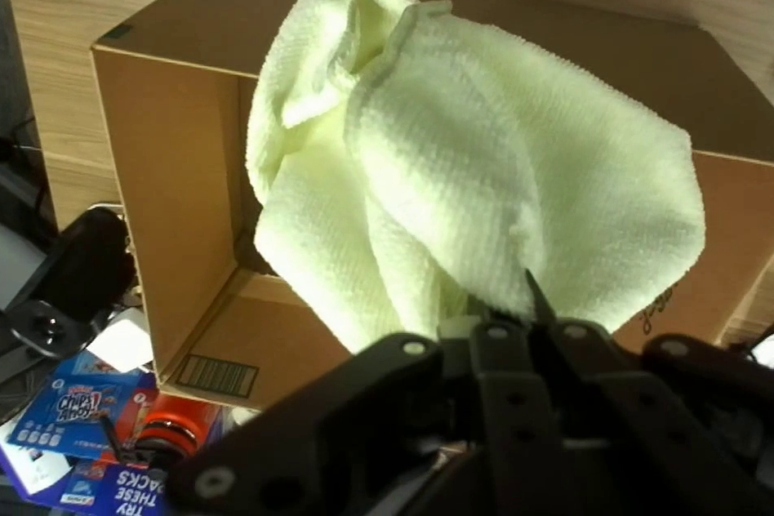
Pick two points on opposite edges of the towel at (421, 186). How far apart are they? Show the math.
True size ~ 13.6 cm
Opposite edges: (254, 96), (644, 306)
Apparent size = sqrt((644 - 254)**2 + (306 - 96)**2) = 443 px
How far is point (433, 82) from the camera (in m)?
0.173
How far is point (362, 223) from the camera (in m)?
0.175
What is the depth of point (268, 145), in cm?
19.4
